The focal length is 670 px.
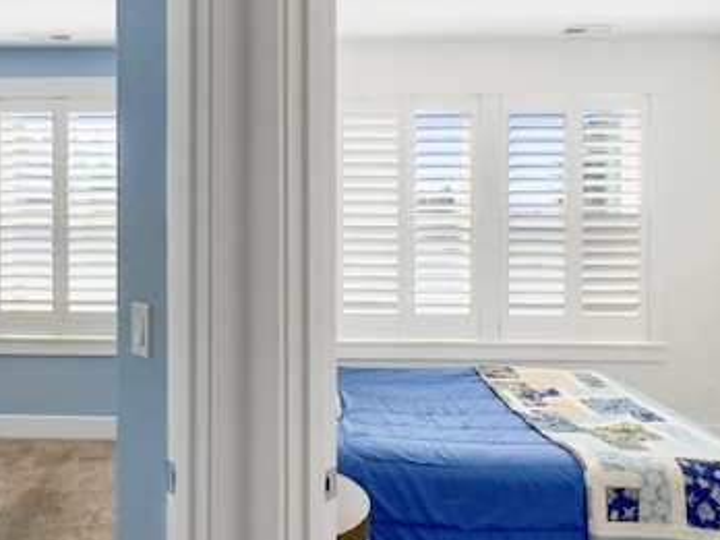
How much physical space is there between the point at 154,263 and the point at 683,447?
2.07 meters

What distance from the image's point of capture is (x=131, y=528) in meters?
1.46

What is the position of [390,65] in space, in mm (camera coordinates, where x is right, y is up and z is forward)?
(161, 1246, 4046)

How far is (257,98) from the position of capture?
1094 mm

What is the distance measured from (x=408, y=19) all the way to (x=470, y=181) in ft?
3.42

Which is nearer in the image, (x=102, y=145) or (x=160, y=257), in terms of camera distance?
(x=160, y=257)

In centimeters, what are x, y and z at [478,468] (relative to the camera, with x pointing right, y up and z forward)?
(37, -65, 238)

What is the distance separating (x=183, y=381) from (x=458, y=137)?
10.6 feet

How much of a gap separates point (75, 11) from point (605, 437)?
9.98 ft

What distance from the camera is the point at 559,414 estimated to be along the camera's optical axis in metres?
2.99

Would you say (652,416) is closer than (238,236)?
No

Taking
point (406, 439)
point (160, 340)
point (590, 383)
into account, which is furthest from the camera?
point (590, 383)

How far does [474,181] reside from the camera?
4144 mm

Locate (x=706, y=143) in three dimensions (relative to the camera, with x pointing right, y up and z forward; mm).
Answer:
(1966, 753, 4248)

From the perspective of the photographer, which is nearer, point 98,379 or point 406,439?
point 406,439

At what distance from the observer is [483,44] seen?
4.10 meters

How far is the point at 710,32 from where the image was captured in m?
4.10

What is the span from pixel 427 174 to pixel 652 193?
4.28 ft

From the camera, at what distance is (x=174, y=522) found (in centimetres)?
120

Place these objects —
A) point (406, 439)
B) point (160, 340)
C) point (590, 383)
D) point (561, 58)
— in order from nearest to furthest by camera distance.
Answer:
1. point (160, 340)
2. point (406, 439)
3. point (590, 383)
4. point (561, 58)

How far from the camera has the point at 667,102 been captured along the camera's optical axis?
4.20m

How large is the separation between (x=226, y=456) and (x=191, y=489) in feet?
0.31

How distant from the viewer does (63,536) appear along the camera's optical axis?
2736 mm
